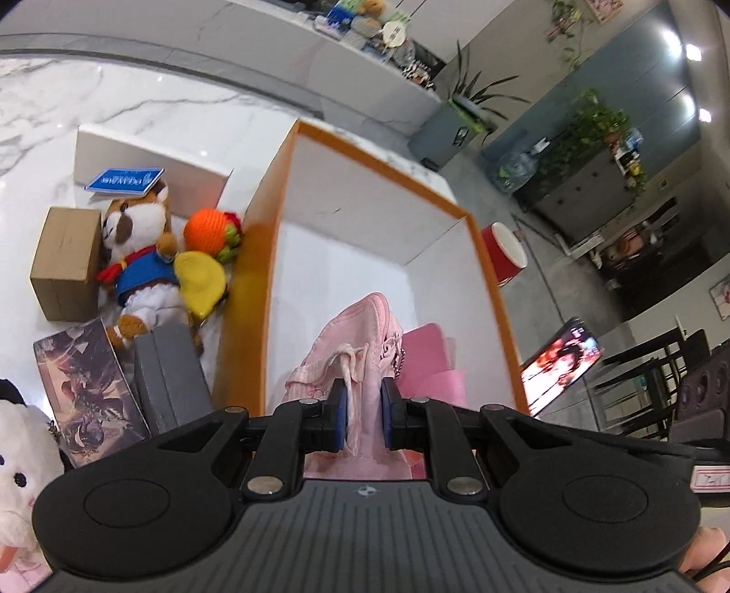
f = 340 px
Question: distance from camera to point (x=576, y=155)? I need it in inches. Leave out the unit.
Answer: 75.3

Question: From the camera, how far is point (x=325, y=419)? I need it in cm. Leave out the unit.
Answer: 10.0

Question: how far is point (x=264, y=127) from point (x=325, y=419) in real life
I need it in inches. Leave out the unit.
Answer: 15.6

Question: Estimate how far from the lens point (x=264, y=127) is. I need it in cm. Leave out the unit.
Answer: 37.5

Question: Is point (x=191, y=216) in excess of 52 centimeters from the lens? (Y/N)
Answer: N

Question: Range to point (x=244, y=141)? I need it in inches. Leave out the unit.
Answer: 13.4

